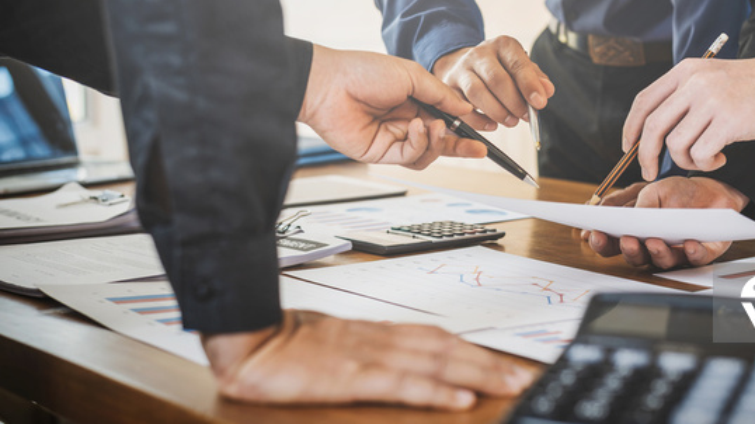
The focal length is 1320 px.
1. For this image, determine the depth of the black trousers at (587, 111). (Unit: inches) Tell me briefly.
It's 55.9 inches away.
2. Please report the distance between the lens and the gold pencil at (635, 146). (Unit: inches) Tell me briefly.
Roughly 39.6 inches from the viewpoint.
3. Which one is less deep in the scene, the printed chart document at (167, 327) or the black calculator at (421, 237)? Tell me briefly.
The printed chart document is in front.
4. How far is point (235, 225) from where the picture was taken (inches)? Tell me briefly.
Estimated at 26.4 inches.
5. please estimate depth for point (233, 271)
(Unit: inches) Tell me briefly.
Roughly 26.4 inches.
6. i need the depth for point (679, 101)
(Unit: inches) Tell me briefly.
About 36.7 inches.
